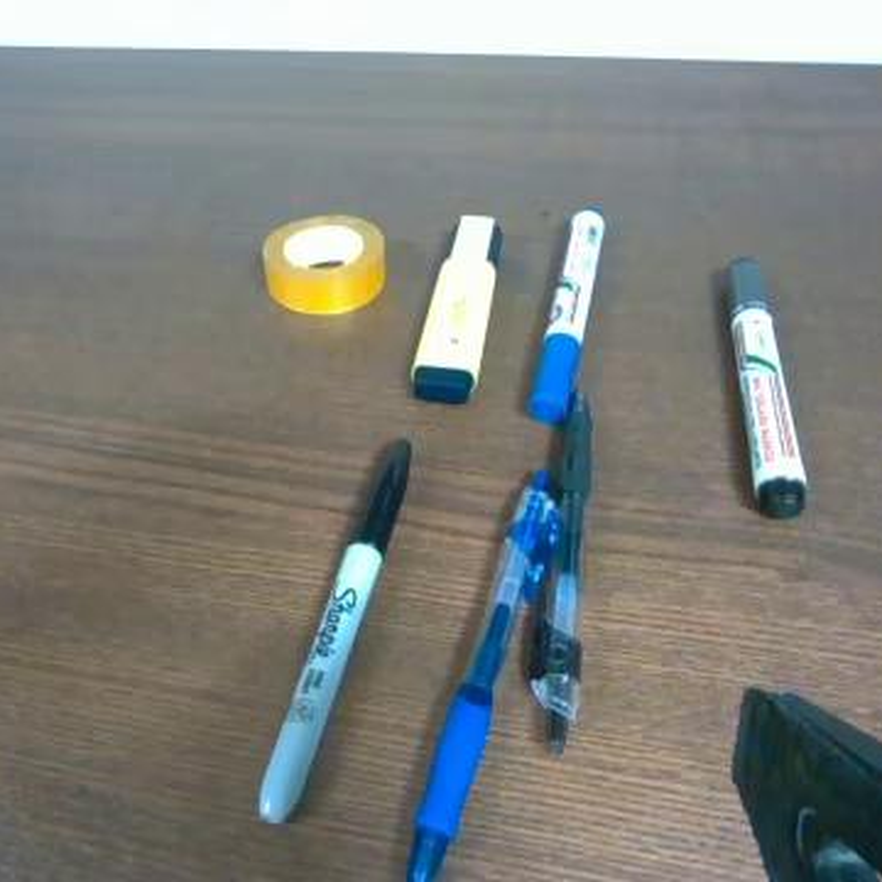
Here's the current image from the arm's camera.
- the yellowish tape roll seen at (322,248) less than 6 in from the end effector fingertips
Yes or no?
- no
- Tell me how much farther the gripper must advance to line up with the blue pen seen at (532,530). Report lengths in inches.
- ~6.1 in
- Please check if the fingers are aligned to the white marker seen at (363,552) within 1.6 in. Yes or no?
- no
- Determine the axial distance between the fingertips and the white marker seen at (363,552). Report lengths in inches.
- ~5.8 in
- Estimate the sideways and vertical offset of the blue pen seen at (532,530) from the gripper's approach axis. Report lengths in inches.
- 2.2 in right / 2.6 in down
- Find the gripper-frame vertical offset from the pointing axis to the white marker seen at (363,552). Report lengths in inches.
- 2.7 in down
